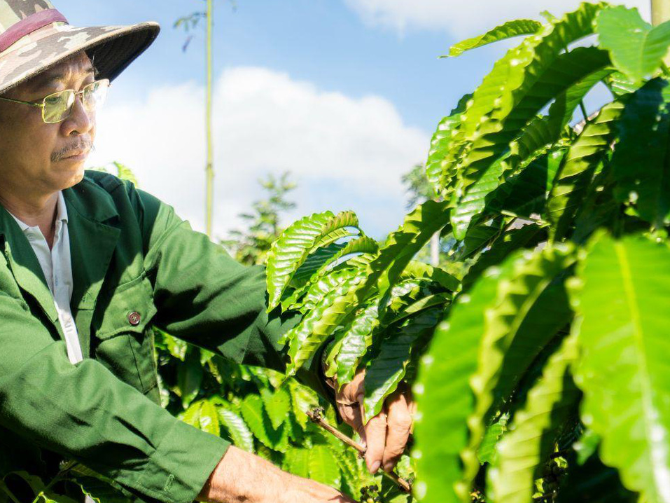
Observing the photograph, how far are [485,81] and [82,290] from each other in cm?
156

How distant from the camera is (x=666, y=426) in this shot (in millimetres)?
563

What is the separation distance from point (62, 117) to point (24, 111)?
0.29 ft

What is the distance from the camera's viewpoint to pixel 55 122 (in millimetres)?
2103

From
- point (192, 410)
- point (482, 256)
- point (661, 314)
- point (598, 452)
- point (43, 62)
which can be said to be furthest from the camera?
point (192, 410)

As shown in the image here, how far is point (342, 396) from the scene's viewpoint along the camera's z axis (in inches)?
68.0

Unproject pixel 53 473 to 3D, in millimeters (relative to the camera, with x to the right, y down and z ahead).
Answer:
(-592, 468, 1968)

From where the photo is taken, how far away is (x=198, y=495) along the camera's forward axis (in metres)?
1.61

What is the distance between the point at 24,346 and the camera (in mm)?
1627

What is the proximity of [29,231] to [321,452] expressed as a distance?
1.11 metres

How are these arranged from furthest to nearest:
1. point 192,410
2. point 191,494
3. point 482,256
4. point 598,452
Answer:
point 192,410 → point 191,494 → point 482,256 → point 598,452

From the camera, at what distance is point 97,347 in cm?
225

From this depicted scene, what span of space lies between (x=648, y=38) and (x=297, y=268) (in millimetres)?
702

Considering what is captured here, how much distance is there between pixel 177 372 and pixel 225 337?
3.56ft

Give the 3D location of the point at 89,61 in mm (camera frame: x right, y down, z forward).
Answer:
(-601, -466, 2331)

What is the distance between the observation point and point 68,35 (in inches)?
86.2

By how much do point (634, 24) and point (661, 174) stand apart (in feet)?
0.44

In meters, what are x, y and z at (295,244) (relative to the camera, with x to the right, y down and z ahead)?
(-0.06, -0.01, 1.39)

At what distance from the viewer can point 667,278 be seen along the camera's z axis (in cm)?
61

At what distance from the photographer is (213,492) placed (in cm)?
161

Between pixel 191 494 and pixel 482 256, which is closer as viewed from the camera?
pixel 482 256

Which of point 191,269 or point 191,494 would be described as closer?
point 191,494
